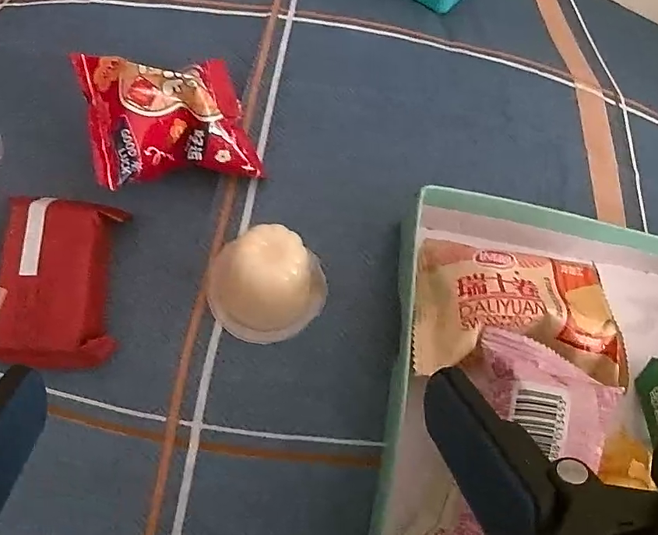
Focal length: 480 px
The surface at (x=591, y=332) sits 7 in from the camera.
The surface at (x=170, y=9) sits 10 in from the camera.
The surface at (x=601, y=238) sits 8 in from the camera.
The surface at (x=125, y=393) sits 7 in from the camera.
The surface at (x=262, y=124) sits 9 in from the camera.
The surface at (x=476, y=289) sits 7 in from the camera.
